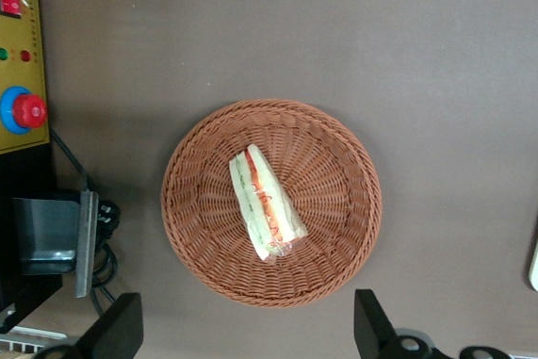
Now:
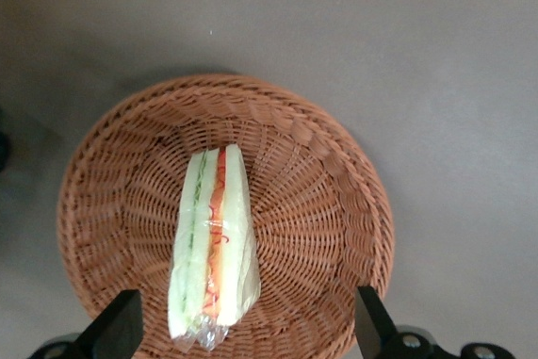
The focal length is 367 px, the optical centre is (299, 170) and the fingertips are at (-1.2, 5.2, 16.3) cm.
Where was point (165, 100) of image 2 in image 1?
[201, 135]
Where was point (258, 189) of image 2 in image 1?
[278, 166]
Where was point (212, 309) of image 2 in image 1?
[277, 235]
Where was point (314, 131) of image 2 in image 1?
[294, 115]
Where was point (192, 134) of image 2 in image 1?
[224, 150]
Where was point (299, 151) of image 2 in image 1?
[292, 132]
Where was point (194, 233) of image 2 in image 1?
[250, 202]
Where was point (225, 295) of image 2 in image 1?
[281, 225]
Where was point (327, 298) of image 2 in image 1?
[351, 218]
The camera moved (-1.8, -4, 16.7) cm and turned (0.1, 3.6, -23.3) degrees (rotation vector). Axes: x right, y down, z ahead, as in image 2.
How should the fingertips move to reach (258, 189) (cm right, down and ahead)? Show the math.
Same point in image 1: (278, 166)
Lens distortion: small
With the camera's turn undone = (278, 166) rotated by (-0.1, -3.6, 23.3) degrees = (259, 154)
Parallax in y = 154 − 189 = -35 px
Pixels from centre = 154 − 170 = -16 px
Depth = (focal length × move down − pixels from centre × move ahead) ÷ parallax = (367 × (-4) − (-16) × 16.7) ÷ (-35) = (-1468 − (-267.2)) ÷ (-35) = -1200.8 ÷ (-35) = 34.3 cm
Right of the camera = (x − centre x) × depth ÷ focal length = (258 − 299) × 34.3 ÷ 367 = -3.8 cm
Down from the camera = (y − centre y) × depth ÷ focal length = (189 − 170) × 34.3 ÷ 367 = 1.8 cm
Offset = (right, down, depth) − fingertips = (-3.8, 1.8, 34.3) − (-1.2, 5.2, 16.3) = (-2.6, -3.4, 18.0) cm
Would closing now pinch that exact spot? no
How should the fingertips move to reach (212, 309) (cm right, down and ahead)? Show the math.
Same point in image 1: (277, 235)
Lens distortion: small
With the camera's turn undone = (277, 235) rotated by (-0.1, -3.6, 23.3) degrees = (230, 217)
Parallax in y = 217 − 309 = -92 px
Pixels from centre = 217 − 170 = 47 px
Depth = (focal length × move down − pixels from centre × move ahead) ÷ parallax = (367 × (-4) − 47 × 16.7) ÷ (-92) = (-1468 − 784.9) ÷ (-92) = -2252.9 ÷ (-92) = 24.5 cm
Right of the camera = (x − centre x) × depth ÷ focal length = (212 − 299) × 24.5 ÷ 367 = -5.8 cm
Down from the camera = (y − centre y) × depth ÷ focal length = (309 − 170) × 24.5 ÷ 367 = 9.3 cm
Offset = (right, down, depth) − fingertips = (-5.8, 9.3, 24.5) − (-1.2, 5.2, 16.3) = (-4.6, 4.1, 8.2) cm
Would closing now pinch that exact spot? no
